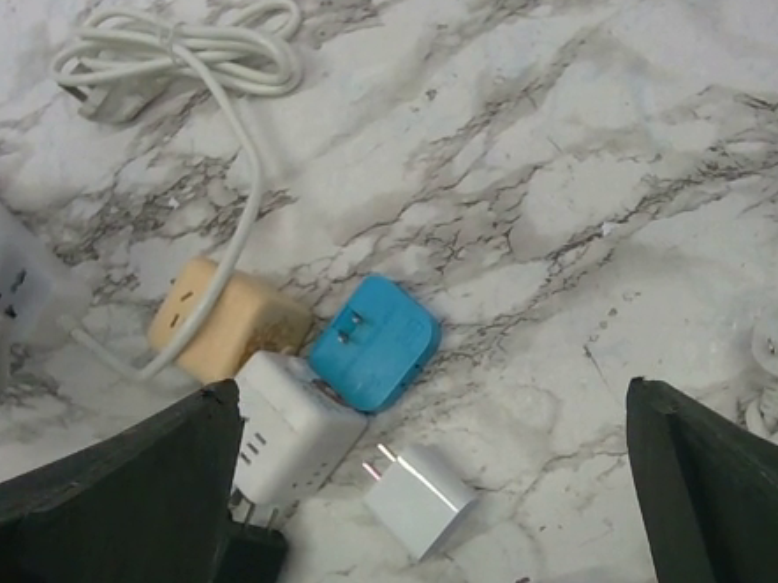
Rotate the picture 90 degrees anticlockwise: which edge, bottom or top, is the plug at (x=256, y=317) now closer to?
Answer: bottom
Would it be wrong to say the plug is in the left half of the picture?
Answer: no
